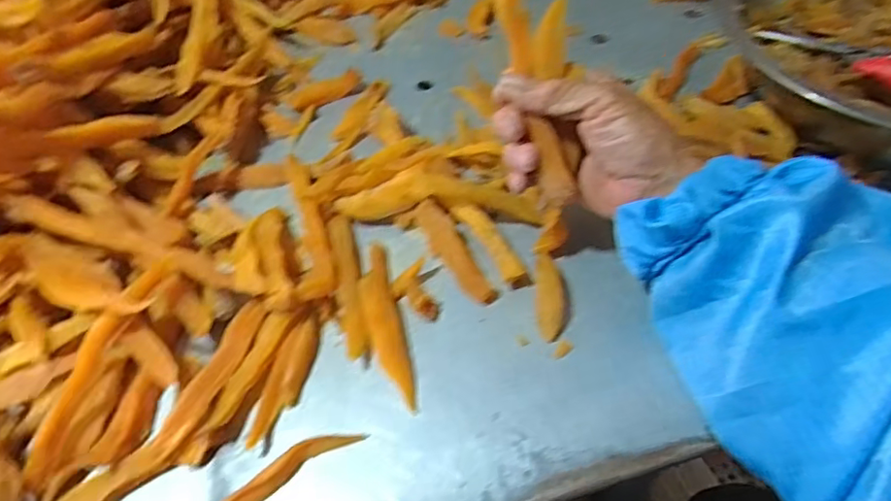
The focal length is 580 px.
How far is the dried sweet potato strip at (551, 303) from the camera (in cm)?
36.1
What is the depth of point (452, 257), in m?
0.381
